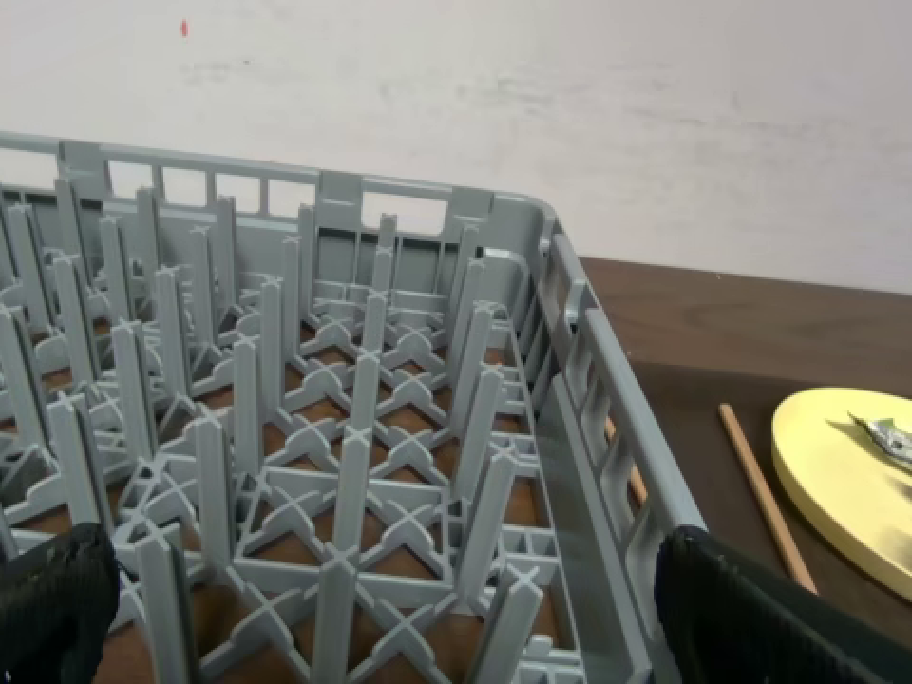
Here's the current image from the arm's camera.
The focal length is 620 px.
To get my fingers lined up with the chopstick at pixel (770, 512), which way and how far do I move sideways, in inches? right by 8
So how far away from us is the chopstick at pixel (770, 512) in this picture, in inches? 13
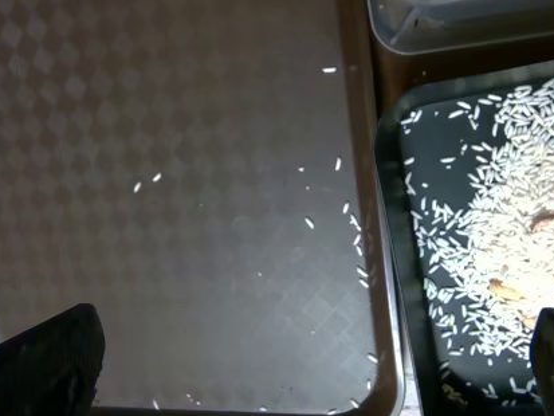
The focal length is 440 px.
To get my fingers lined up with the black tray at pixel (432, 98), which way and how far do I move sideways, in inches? right by 2
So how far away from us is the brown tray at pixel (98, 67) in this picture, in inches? 9
